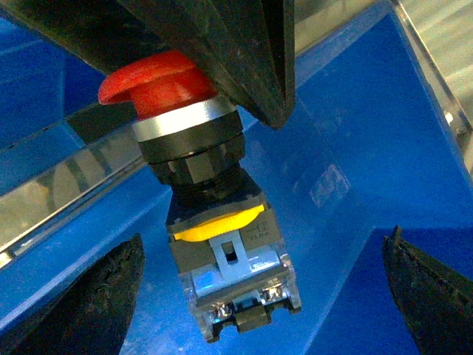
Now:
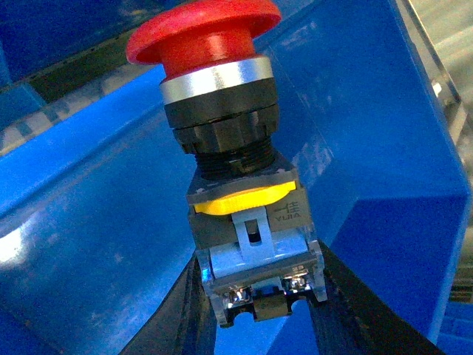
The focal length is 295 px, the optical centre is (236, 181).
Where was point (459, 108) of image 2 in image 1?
[470, 137]
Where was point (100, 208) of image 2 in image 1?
hidden
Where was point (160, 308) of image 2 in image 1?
on the gripper
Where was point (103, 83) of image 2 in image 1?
hidden
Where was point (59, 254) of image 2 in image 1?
hidden
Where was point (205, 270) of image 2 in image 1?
on the gripper
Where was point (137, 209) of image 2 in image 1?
hidden
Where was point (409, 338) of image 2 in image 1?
on the gripper
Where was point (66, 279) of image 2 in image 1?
hidden
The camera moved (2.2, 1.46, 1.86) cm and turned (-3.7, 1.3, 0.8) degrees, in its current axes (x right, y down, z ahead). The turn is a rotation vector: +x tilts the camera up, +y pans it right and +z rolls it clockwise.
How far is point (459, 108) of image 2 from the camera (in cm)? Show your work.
Match in image 1: (470, 137)
Lens distortion: small
With the camera's turn undone = (470, 137) rotated by (3.7, -1.3, -0.8) degrees = (461, 115)
Disparity in y = 115 − 108 = 7 px, too small to triangulate
Estimated depth ≈ 76.1 cm
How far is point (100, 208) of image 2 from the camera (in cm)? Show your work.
Match in image 1: hidden, so can't triangulate
Estimated depth ≈ 28.5 cm
